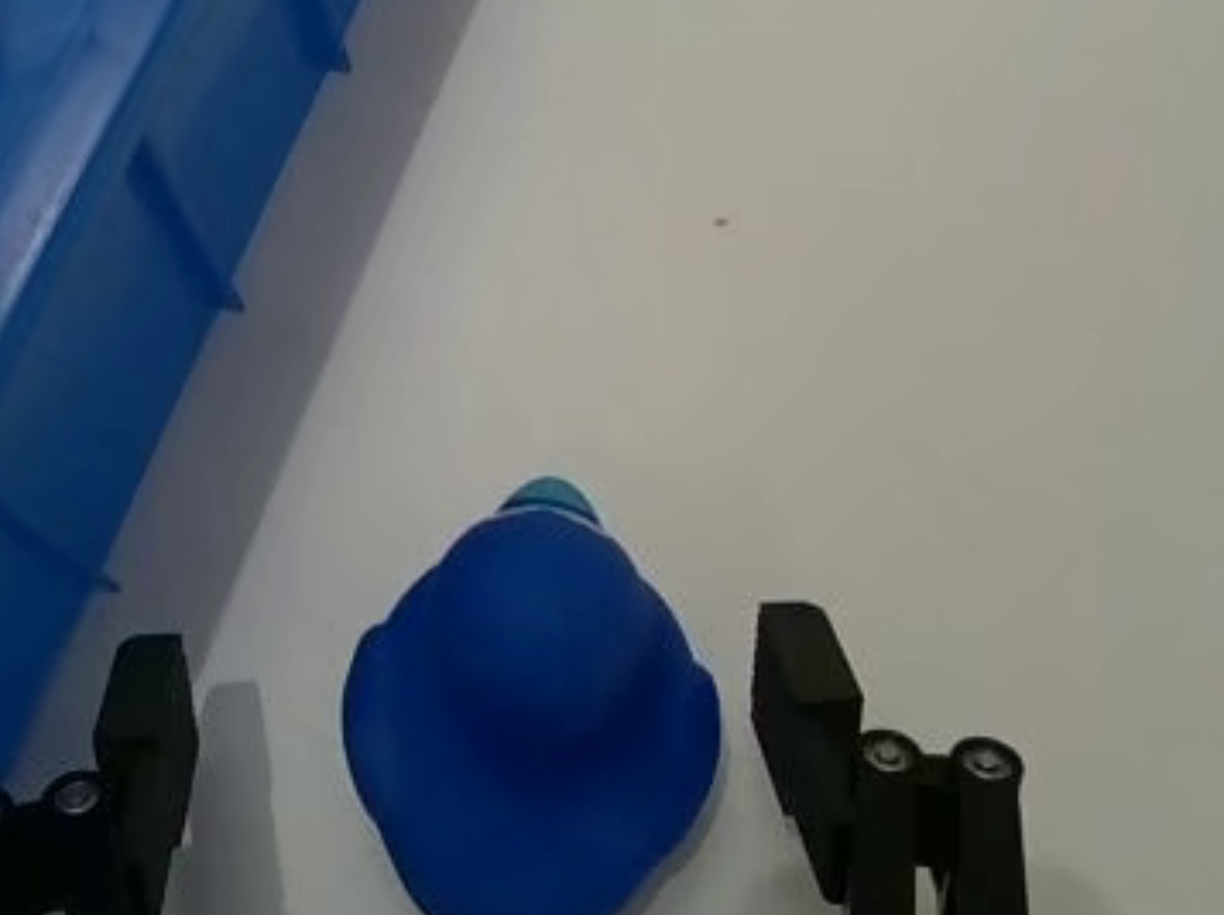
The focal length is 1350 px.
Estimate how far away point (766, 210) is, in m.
0.218
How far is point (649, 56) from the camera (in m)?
0.231
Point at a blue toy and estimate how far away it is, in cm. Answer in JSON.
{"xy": [533, 731], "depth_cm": 15.2}
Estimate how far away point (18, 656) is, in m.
0.179
